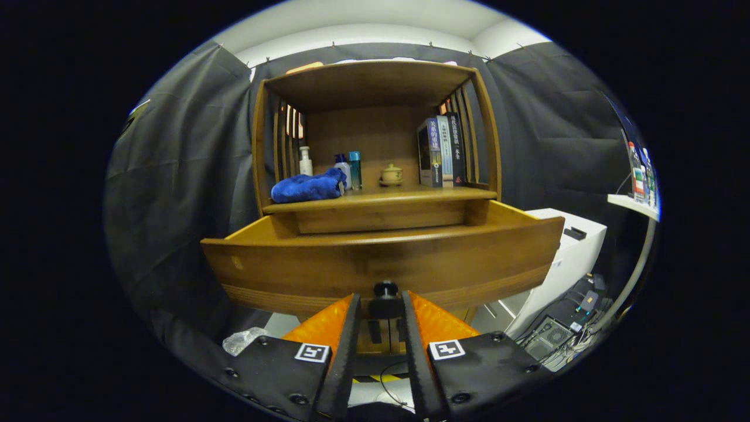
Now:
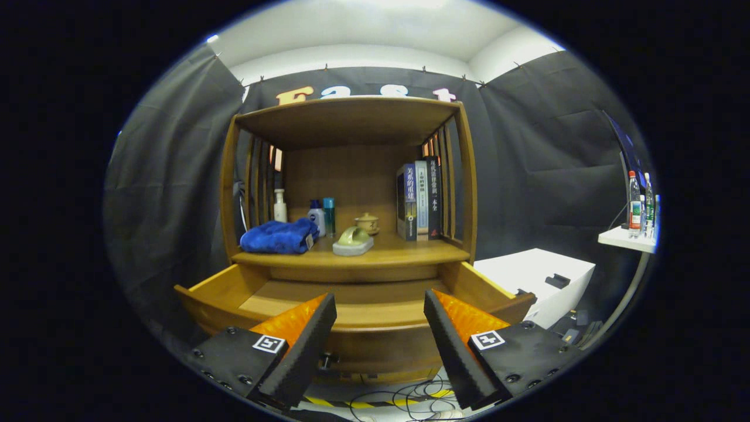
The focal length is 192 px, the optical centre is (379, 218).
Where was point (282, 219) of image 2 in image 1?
[309, 174]
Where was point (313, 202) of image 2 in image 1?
[339, 157]
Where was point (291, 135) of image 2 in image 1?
[315, 96]
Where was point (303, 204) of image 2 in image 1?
[327, 162]
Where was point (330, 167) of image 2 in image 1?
[352, 127]
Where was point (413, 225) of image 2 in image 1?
[439, 172]
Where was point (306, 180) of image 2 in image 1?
[329, 140]
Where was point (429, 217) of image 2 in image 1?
[453, 165]
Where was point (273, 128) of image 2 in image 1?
[298, 90]
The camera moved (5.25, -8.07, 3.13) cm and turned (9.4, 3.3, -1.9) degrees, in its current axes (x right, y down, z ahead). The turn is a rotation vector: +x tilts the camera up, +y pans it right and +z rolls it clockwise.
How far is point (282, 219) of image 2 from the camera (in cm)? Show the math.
In image 1: (309, 174)
Lens distortion: too large to triangulate
Depth by eye ≈ 59.8 cm
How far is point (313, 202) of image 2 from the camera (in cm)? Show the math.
In image 1: (339, 157)
Lens distortion: too large to triangulate
Depth by eye ≈ 63.5 cm
